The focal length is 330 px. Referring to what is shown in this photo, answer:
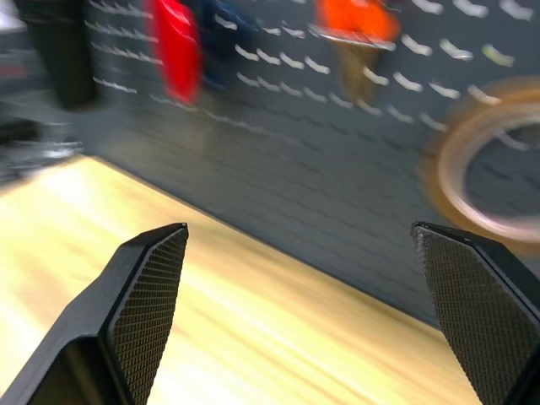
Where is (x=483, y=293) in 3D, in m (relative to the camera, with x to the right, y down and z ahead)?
(0.048, 0.020, 0.072)

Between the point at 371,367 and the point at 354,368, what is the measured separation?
0.02 m

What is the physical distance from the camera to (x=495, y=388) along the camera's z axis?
0.07 metres

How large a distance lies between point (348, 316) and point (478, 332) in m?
0.30

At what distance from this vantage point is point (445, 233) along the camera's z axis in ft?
0.29

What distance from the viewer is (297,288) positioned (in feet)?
1.24

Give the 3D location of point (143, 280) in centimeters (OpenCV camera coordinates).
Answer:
(-2.6, 1.7, 7.1)

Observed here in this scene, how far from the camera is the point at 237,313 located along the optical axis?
35.8cm

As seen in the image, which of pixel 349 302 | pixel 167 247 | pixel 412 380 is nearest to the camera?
pixel 167 247

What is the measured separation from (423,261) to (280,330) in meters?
0.27

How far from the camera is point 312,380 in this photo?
304 millimetres

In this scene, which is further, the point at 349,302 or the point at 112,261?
the point at 349,302

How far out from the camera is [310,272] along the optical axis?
0.39 metres

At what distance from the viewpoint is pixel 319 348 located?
32.7 centimetres

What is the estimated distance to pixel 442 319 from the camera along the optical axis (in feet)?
0.29

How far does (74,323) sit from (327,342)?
0.31 metres

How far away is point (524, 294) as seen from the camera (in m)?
0.06

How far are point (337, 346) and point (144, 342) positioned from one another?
0.30 metres

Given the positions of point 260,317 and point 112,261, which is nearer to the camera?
point 112,261

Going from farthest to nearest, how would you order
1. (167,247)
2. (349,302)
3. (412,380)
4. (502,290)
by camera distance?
(349,302) > (412,380) > (167,247) > (502,290)

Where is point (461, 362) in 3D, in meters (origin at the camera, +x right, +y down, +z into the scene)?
(0.047, 0.039, 0.079)

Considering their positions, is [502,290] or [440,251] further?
[440,251]
